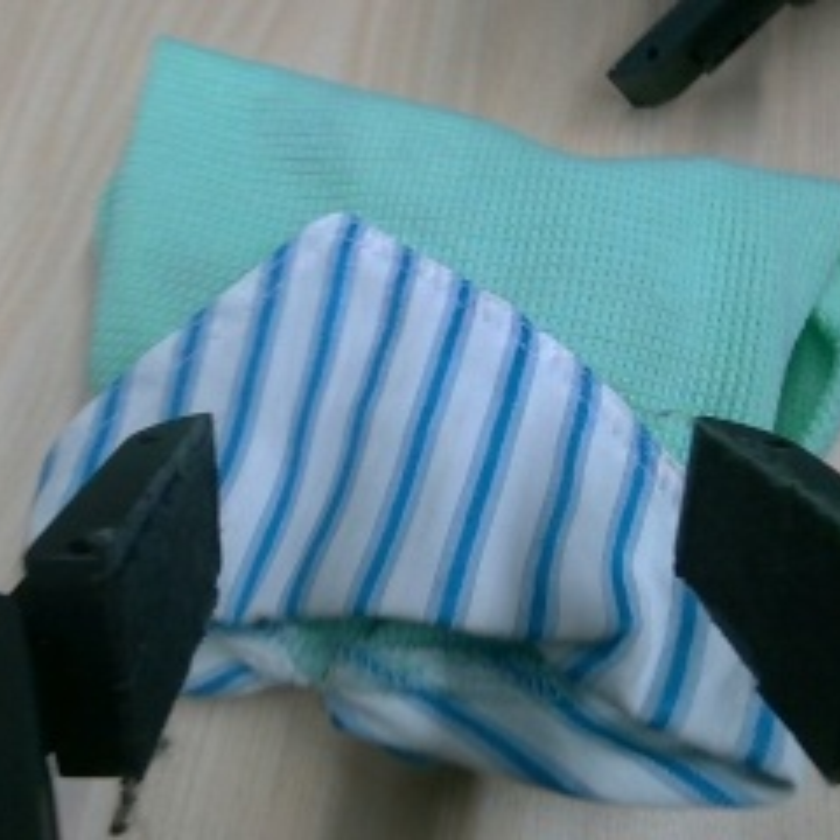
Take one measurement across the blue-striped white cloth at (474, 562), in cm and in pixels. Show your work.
Real span ≈ 7.5 cm
Edges: (328, 706), (631, 410)
Span in the image = √((631 − 328)² + (706 − 410)²) = 424 px
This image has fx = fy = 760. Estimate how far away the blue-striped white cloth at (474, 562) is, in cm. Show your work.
Depth = focal length × real span ÷ span in the image = 760 × 7.5 ÷ 424 = 13.4 cm
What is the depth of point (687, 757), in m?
0.121
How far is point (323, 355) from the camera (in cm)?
14.6
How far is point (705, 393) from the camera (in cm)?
15.3
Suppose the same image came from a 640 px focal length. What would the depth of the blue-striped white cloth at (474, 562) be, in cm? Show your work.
Depth = focal length × real span ÷ span in the image = 640 × 7.5 ÷ 424 = 11.3 cm
